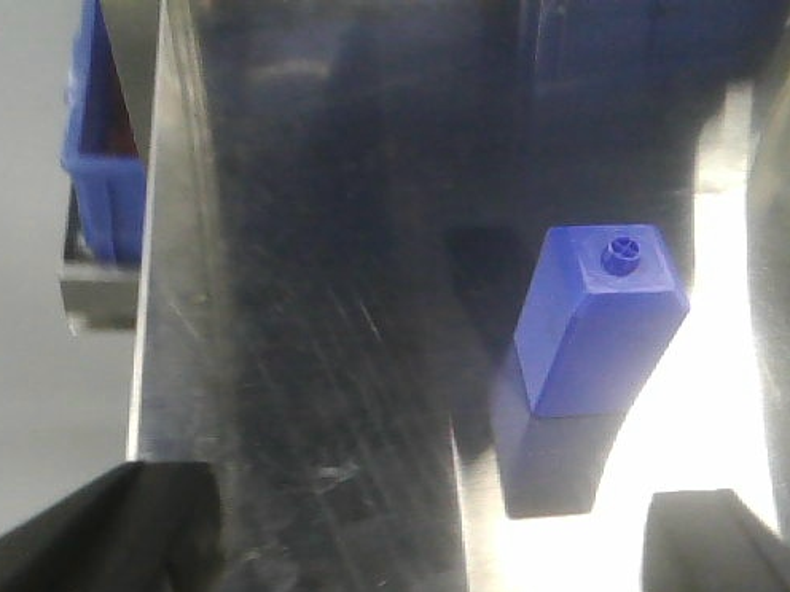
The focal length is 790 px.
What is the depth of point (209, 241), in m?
0.373
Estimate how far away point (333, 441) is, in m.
0.309
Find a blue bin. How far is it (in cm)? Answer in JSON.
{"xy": [112, 237], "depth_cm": 104.8}
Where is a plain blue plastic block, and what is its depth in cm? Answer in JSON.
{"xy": [604, 311], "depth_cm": 27.7}
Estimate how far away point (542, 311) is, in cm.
30.1
